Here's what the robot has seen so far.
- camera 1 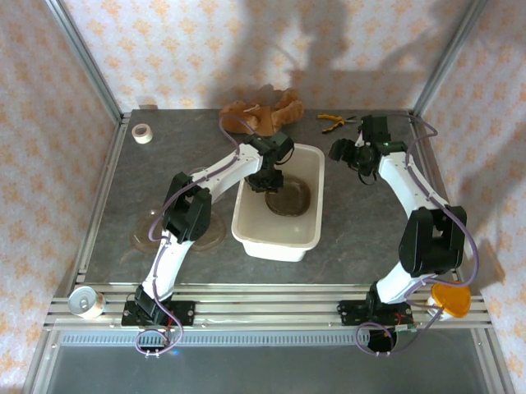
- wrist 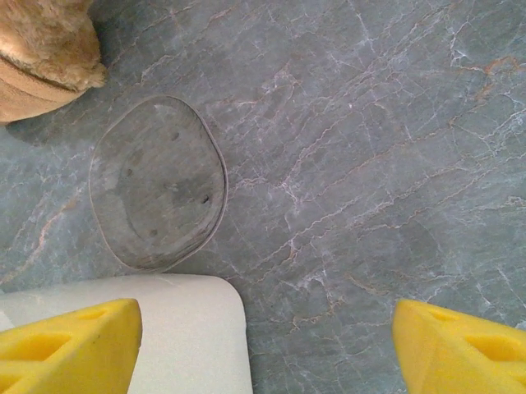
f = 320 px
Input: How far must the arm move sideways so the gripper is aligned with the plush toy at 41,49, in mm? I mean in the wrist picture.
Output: left 185 mm
